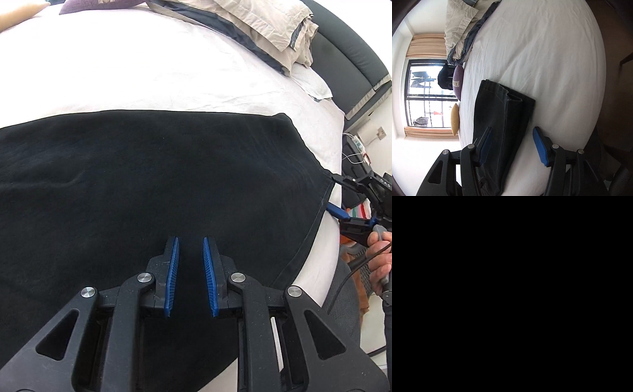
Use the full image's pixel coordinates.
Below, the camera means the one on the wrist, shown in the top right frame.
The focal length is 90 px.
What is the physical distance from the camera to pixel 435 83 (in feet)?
7.45

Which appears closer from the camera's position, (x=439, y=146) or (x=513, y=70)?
(x=513, y=70)

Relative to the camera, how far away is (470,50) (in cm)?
85.0

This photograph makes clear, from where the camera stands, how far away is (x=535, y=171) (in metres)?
0.10

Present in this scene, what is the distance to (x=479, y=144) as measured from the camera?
3.17 inches

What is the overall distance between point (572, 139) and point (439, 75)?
8.694 feet

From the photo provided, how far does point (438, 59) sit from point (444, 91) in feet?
3.74

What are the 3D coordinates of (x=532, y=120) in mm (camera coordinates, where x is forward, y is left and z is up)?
(122, -28, -21)

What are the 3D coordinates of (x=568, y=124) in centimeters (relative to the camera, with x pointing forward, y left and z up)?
(8.1, -5.8, -2.0)

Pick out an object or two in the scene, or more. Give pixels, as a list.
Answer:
- window (426, 91)

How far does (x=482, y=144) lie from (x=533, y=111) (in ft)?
0.25

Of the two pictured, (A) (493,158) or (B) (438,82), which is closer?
(A) (493,158)

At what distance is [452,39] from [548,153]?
1177 mm

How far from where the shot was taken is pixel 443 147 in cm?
163.0

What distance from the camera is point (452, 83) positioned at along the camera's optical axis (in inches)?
78.40

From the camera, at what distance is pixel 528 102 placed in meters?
0.12

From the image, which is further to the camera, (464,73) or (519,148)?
(464,73)

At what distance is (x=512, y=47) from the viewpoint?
0.17 m
